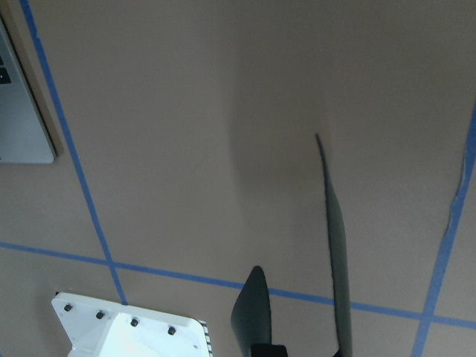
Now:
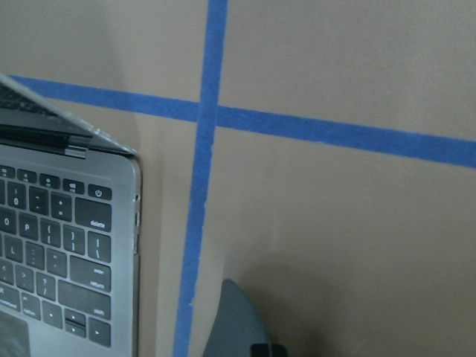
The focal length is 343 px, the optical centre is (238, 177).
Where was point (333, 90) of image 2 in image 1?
out of view
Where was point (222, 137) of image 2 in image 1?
out of view
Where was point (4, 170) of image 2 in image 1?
out of view
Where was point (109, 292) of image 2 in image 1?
out of view
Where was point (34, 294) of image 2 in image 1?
out of view
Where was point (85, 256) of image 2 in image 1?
out of view
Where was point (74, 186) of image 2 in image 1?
out of view
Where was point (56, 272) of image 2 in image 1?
out of view
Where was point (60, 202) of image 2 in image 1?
out of view
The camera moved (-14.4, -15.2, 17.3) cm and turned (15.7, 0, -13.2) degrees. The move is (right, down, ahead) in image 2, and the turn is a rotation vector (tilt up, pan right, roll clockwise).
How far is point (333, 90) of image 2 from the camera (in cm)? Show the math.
Same point in image 1: out of view, so can't triangulate
Estimated depth ≈ 14.5 cm
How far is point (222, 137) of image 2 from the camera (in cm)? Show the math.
Same point in image 1: out of view, so can't triangulate
Estimated depth ≈ 16.7 cm
